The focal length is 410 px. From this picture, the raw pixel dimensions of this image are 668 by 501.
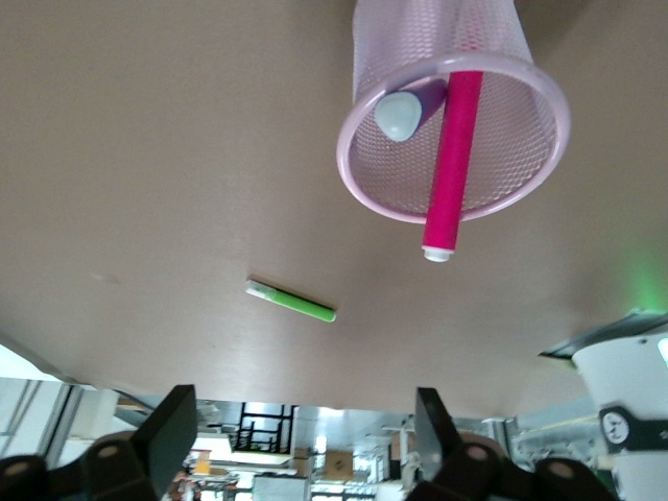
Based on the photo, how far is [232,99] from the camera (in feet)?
0.843

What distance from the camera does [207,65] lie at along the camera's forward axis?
237mm

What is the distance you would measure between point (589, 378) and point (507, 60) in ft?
1.921

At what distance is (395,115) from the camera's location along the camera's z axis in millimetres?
136

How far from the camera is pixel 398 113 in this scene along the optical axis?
0.136 metres

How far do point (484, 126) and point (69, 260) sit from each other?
45.7 centimetres

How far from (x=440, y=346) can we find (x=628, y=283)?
26.7 cm

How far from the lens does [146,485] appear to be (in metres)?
0.089

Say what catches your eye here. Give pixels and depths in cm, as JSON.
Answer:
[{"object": "purple pen", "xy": [412, 109], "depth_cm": 13.4}, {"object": "holder", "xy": [511, 141], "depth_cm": 17.8}, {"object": "magenta pen", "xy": [451, 157], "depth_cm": 15.7}]

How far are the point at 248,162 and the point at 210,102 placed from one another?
0.055 meters

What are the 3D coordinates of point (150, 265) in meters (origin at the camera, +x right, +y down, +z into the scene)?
(-0.208, 0.015, 0.450)

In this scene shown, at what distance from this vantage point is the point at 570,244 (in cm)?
37.3

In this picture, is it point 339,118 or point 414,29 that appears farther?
point 339,118

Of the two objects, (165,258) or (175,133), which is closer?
(175,133)

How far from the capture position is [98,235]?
0.403 m

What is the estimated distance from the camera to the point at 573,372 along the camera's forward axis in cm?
69.5

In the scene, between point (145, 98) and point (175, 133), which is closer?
point (145, 98)

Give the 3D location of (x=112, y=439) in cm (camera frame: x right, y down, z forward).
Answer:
(-6.3, 5.3, 11.3)
